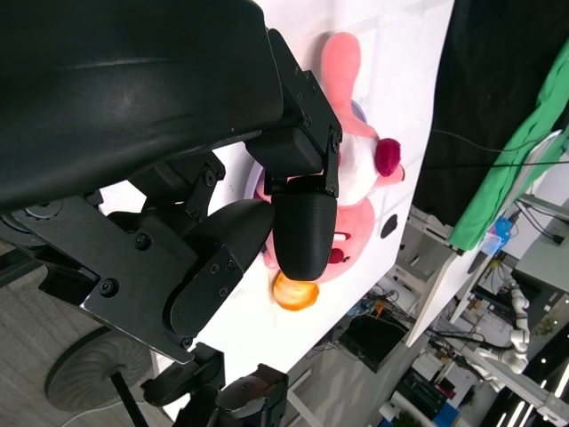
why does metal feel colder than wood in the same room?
metal conducts heat away from your skin faster than wood does, so it feels colder even at the same temperature.
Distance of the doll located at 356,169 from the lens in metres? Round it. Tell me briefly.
0.30 m, roughly.
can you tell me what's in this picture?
a black robot gripper hovers over a pink and white plush toy and a small orange item on a white table, with a cluttered lab or workshop in the background.
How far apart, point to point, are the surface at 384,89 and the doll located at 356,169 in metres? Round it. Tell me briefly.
~0.22 m
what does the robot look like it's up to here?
it seems to be reaching for or gripping a soft toy on the table.
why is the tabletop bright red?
the tabletop is actually white, not red.
